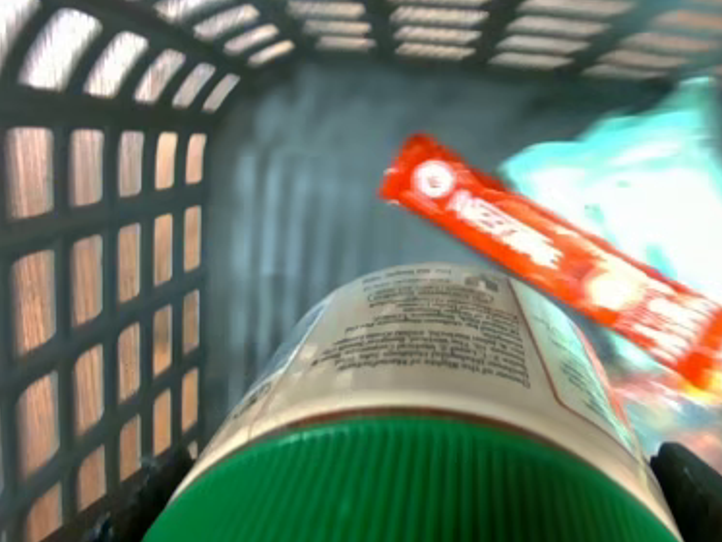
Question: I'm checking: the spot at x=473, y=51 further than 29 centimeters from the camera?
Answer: no

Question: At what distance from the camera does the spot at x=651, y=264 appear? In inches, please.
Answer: 9.3 inches, roughly.

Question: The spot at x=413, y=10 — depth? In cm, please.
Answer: I'd estimate 18.1 centimeters.

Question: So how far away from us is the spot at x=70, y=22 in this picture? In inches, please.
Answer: The spot at x=70, y=22 sits about 5.9 inches away.

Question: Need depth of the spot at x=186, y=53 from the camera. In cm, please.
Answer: I'd estimate 20.0 centimeters.

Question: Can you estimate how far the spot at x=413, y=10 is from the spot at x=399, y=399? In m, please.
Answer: Somewhere around 0.143 meters.

